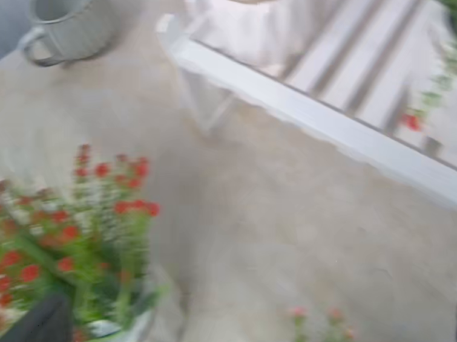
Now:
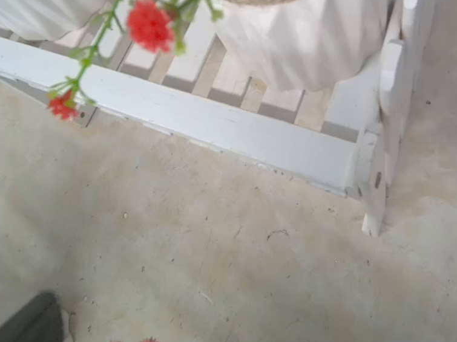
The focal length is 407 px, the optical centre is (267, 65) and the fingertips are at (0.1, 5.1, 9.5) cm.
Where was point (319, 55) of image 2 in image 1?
out of view
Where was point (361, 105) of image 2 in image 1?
out of view
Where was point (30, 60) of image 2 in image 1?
[244, 77]
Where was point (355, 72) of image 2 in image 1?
out of view
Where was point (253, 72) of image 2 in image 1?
[437, 135]
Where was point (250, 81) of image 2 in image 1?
[428, 140]
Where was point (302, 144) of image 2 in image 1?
out of view
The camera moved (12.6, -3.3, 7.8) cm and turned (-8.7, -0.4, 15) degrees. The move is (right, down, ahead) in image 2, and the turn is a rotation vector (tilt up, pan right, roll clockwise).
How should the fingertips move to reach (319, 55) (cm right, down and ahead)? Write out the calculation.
In image 1: out of view, so can't triangulate
Estimated depth ≈ 17.1 cm
Right of the camera = (x − centre x) × depth ÷ focal length = (319 − 267) × 17.1 ÷ 407 = 2.2 cm
Down from the camera = (y − centre y) × depth ÷ focal length = (55 − 65) × 17.1 ÷ 407 = -0.4 cm
Offset = (right, down, depth) − fingertips = (2.2, -0.4, 17.1) − (0.1, 5.1, 9.5) = (2.1, -5.5, 7.6) cm
Between the fingers? no
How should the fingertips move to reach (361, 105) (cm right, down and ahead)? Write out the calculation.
In image 1: out of view, so can't triangulate
Estimated depth ≈ 18.5 cm
Right of the camera = (x − centre x) × depth ÷ focal length = (361 − 267) × 18.5 ÷ 407 = 4.3 cm
Down from the camera = (y − centre y) × depth ÷ focal length = (105 − 65) × 18.5 ÷ 407 = 1.8 cm
Offset = (right, down, depth) − fingertips = (4.3, 1.8, 18.5) − (0.1, 5.1, 9.5) = (4.2, -3.3, 9.0) cm
Between the fingers? no
